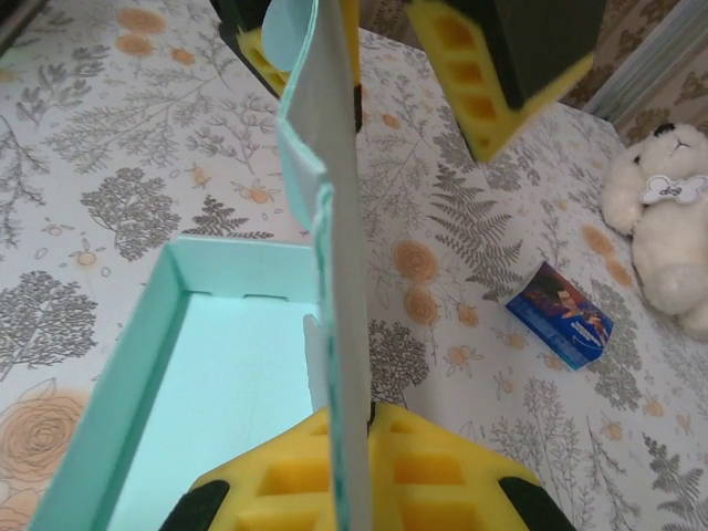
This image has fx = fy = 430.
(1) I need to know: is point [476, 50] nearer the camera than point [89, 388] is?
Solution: Yes.
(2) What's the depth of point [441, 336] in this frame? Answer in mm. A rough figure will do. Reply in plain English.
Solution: Maybe 309 mm.
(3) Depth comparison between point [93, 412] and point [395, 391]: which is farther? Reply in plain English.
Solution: Point [395, 391] is the farther one.
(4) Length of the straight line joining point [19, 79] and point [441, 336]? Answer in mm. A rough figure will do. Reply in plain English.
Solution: About 352 mm, straight-line.
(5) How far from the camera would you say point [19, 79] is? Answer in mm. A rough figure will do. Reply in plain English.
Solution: It's 303 mm away.
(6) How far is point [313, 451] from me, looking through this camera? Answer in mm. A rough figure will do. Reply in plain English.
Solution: Close to 71 mm.
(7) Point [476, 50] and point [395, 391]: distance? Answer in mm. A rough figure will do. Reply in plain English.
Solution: 213 mm
